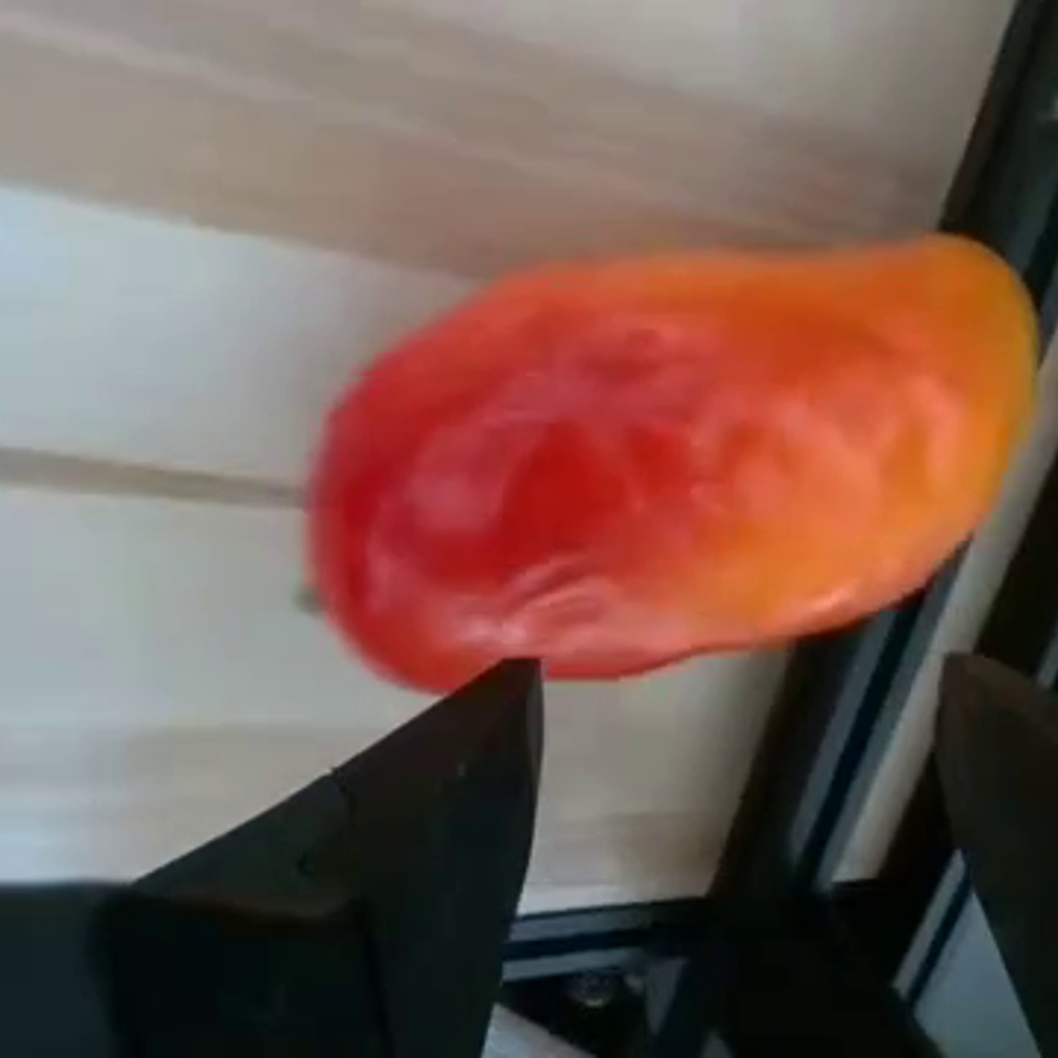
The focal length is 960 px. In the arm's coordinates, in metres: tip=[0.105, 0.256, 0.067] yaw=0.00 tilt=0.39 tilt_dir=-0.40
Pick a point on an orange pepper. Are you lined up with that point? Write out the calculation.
Orange pepper: at (783, 395)
Spot straight below the gripper: (553, 420)
Gap right in the picture ≈ 0.022 m
Gap up in the picture ≈ 0.019 m
Picture right, in the arm's axes = (cos(yaw), sin(yaw)) = (cos(0.00), sin(0.00)) = (1.000, 0.000)
Picture up, in the arm's axes = (-sin(yaw), cos(yaw)) = (0.000, 1.000)
Move = gap right × picture right + gap up × picture up = 0.022 × (1.000, 0.000) + 0.019 × (0.000, 1.000) = (0.022, 0.019) m
New position = tip + move = (0.105, 0.256) + (0.022, 0.019) = (0.127, 0.275) m
Length of the move = √(0.022² + 0.019²) = 0.029 m
Lined up (within 0.02 m)? 0.029 ≥ 0.02, so no
